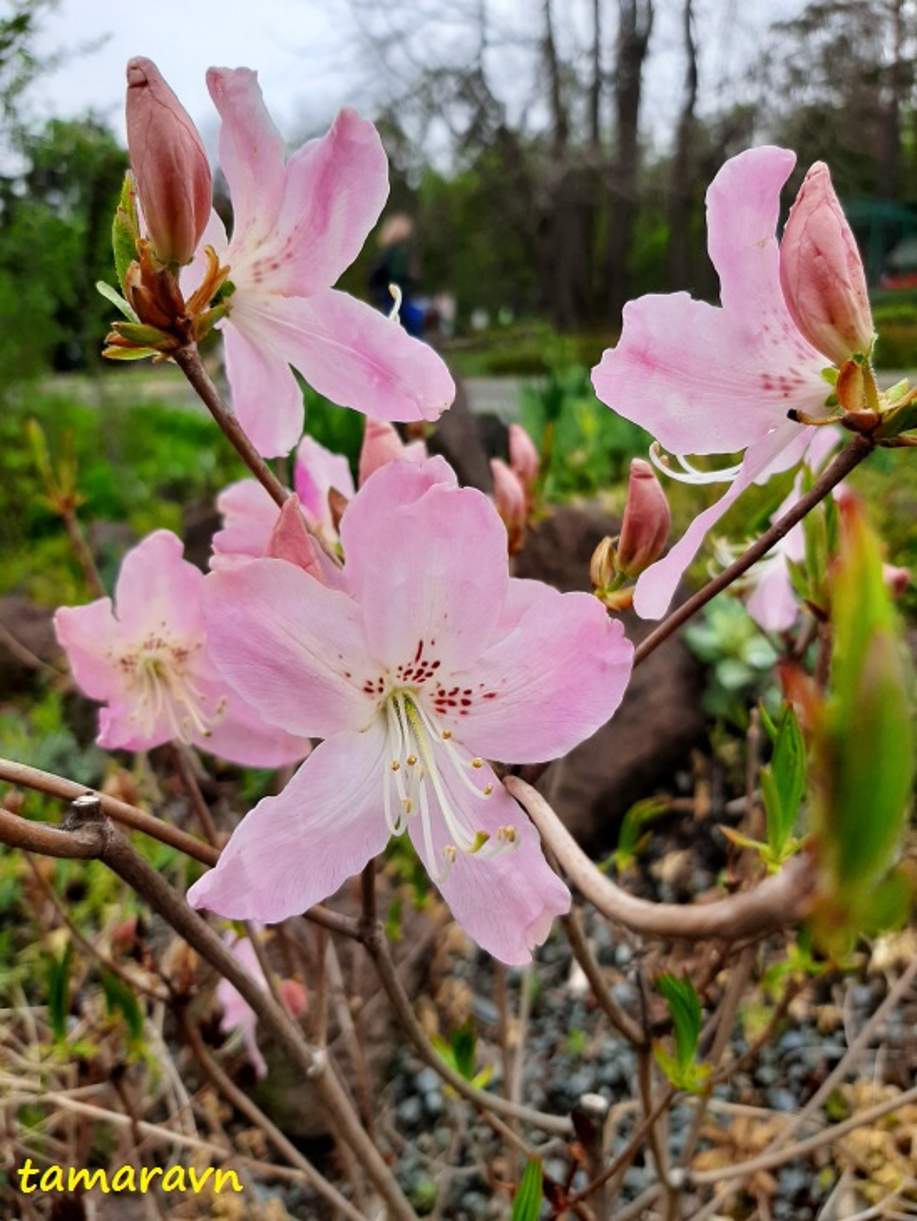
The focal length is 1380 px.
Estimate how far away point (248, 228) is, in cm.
20.7
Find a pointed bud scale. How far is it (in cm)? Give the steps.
Pixel: (166, 164)
Endpoints: (141, 57), (188, 261)
Apparent span = sqrt((188 - 141)^2 + (261 - 57)^2) = 209 px
Real span ≈ 2.8 cm
Distance from the camera = focal length * real span / apparent span = 1380 * 2.8 / 209 = 18.5 cm
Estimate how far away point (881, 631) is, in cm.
10.6
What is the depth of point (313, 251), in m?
0.207
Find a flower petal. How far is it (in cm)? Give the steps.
Pixel: (497, 880)
Endpoints: (447, 770), (531, 959)
Apparent span = sqrt((531 - 447)^2 + (959 - 770)^2) = 207 px
Real span ≈ 2.9 cm
Distance from the camera = focal length * real span / apparent span = 1380 * 2.9 / 207 = 19.3 cm
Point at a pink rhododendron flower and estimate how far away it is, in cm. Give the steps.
Pixel: (410, 710)
Endpoints: (335, 890), (440, 459)
Apparent span = sqrt((440 - 335)^2 + (890 - 459)^2) = 444 px
Real span ≈ 6.0 cm
Distance from the camera = focal length * real span / apparent span = 1380 * 6.0 / 444 = 18.6 cm
